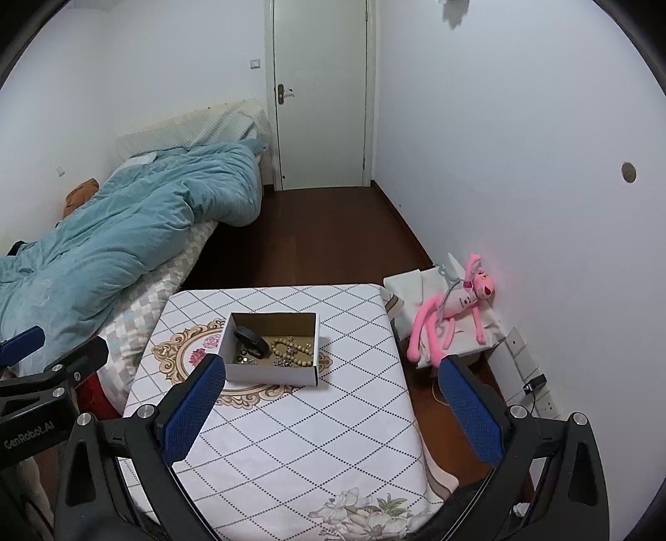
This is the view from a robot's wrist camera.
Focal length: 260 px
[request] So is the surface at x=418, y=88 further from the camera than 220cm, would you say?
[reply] No.
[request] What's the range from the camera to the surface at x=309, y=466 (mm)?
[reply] 325
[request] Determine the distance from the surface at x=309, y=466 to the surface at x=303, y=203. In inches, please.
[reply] 79.6
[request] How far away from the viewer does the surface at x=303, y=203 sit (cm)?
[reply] 209.6
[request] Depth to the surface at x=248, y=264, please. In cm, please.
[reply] 145.0
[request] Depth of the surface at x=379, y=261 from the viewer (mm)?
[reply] 1478
